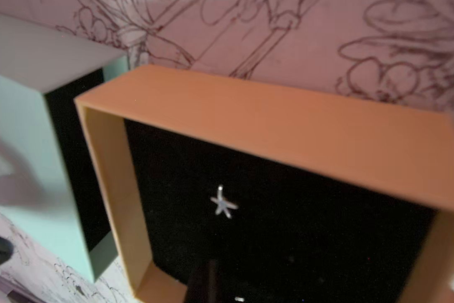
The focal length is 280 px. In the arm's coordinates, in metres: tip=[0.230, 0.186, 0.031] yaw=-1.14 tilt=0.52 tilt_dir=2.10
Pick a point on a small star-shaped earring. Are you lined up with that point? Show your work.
Small star-shaped earring: pixel (224, 204)
Spot straight below the gripper: (241, 222)
Error right in the picture ≈ 0.001 m
Error up in the picture ≈ 0.027 m
Picture right, in the arm's axes = (cos(yaw), sin(yaw)) = (cos(-1.14), sin(-1.14)) = (0.418, -0.909)
Picture up, in the arm's axes = (-sin(yaw), cos(yaw)) = (0.909, 0.418)
Move = error right × picture right + error up × picture up = 0.001 × (0.418, -0.909) + 0.027 × (0.909, 0.418) = (0.025, 0.010) m
Target = tip + move = (0.230, 0.186) + (0.025, 0.010) = (0.255, 0.196) m
Distance to move = √(0.025² + 0.010²) = 0.027 m
Lined up (within 0.02 m)? 0.027 ≥ 0.02, so no
